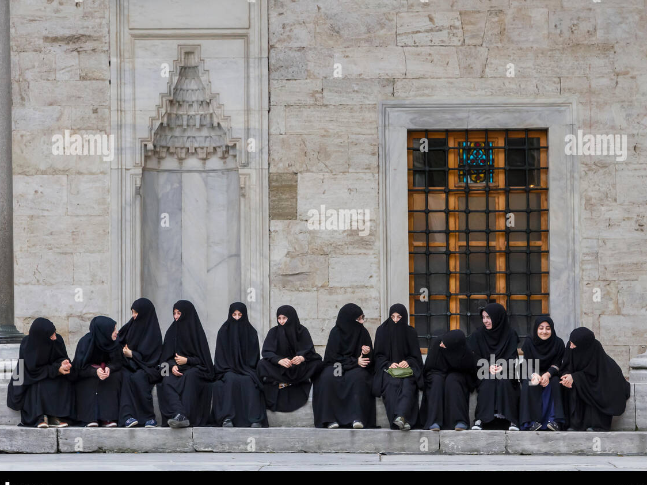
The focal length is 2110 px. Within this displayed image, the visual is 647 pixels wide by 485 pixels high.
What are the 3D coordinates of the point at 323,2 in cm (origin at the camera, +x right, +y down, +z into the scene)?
(0, -276, 2423)

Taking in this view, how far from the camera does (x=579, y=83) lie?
24093mm

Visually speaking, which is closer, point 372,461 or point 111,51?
point 372,461

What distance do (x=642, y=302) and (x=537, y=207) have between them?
1.71 m

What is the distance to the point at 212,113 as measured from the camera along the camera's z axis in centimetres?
2440

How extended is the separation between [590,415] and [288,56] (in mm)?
8002

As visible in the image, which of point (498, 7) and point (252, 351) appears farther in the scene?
point (498, 7)

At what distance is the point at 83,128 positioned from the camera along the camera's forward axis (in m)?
24.1

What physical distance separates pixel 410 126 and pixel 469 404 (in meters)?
6.72

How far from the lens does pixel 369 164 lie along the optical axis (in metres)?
24.1

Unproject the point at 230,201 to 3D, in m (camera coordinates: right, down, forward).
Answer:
(-1.09, -0.48, 24.70)

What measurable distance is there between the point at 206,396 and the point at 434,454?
7.26ft

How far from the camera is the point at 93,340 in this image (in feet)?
59.4

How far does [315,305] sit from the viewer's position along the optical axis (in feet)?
78.4

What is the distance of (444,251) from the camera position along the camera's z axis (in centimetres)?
2452

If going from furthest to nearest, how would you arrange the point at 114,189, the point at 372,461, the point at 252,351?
1. the point at 114,189
2. the point at 252,351
3. the point at 372,461

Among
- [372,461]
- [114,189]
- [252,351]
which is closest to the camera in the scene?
[372,461]

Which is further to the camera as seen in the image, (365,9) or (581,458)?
(365,9)

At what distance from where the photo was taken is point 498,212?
24503mm

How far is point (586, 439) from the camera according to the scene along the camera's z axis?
17.0 metres

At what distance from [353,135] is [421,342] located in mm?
2561

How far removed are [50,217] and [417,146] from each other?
430 cm

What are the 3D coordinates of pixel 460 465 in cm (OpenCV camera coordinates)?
(101, 164, 1551)
